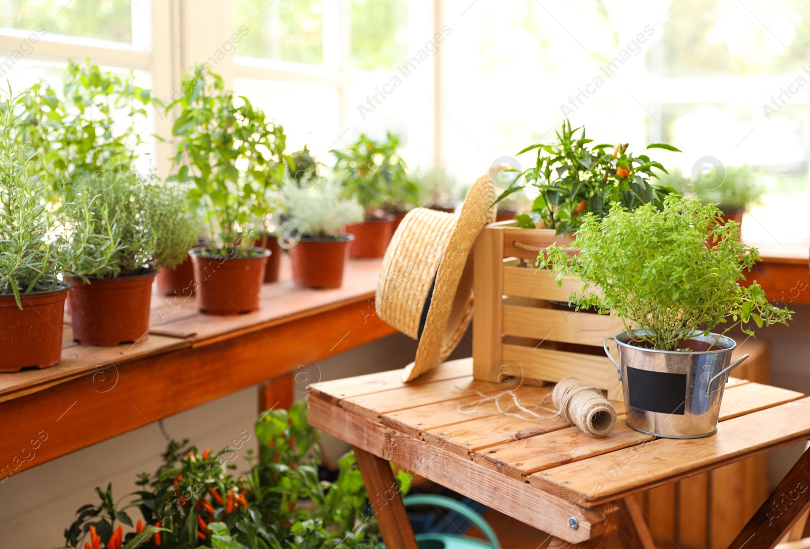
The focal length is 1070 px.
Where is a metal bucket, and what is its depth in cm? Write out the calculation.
Pixel: (674, 385)
Endpoints: (622, 387), (724, 385)
Size in the image = sqrt((724 - 622)**2 + (387 - 385)**2) = 102 px
Real size ~ 13.0 cm
Distance = focal length * real size / size in the image = 1070 * 13.0 / 102 = 136.4 cm
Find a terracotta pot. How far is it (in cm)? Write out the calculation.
Pixel: (111, 309)
Endpoints: (71, 322), (151, 297)
Size in the image = sqrt((151 - 71)**2 + (322 - 297)**2) = 84 px
Real size ~ 13.2 cm
Distance = focal length * real size / size in the image = 1070 * 13.2 / 84 = 168.1 cm
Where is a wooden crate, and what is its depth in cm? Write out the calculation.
Pixel: (532, 317)
Endpoints: (477, 239), (611, 399)
Size in the image = sqrt((611 - 477)**2 + (399 - 239)**2) = 209 px
Real size ~ 31.2 cm
Distance = focal length * real size / size in the image = 1070 * 31.2 / 209 = 159.7 cm
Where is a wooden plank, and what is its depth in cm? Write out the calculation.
Pixel: (457, 473)
Endpoints: (309, 411), (598, 534)
Size in the image = sqrt((598 - 309)**2 + (534 - 411)**2) = 314 px
Real size ~ 40.0 cm
Distance = focal length * real size / size in the image = 1070 * 40.0 / 314 = 136.3 cm
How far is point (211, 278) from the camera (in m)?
1.934
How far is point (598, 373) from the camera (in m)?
1.528
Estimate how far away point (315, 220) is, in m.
2.236
